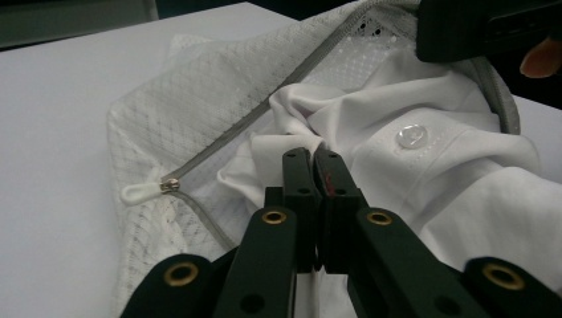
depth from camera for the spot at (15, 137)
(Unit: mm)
roughly 214mm
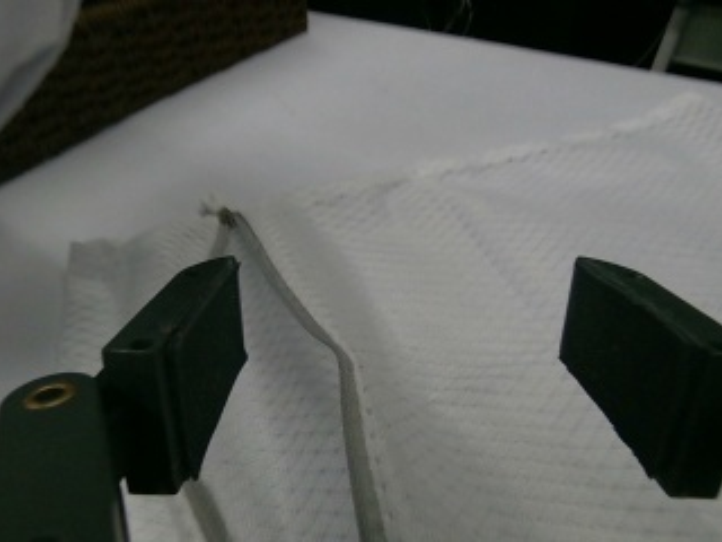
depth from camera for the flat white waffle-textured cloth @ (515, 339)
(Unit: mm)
roughly 193mm
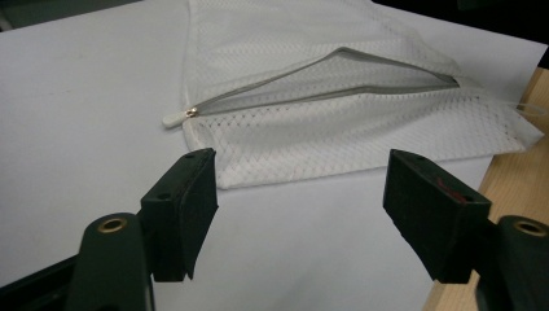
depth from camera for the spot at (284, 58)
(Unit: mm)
roughly 312mm
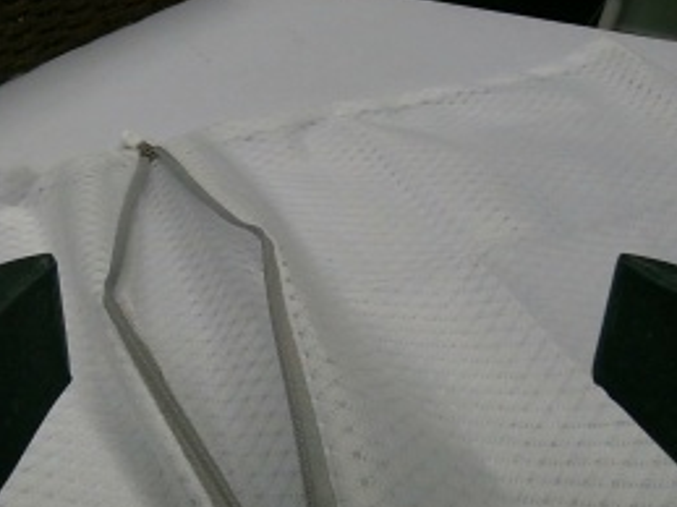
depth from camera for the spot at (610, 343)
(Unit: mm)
roughly 99mm
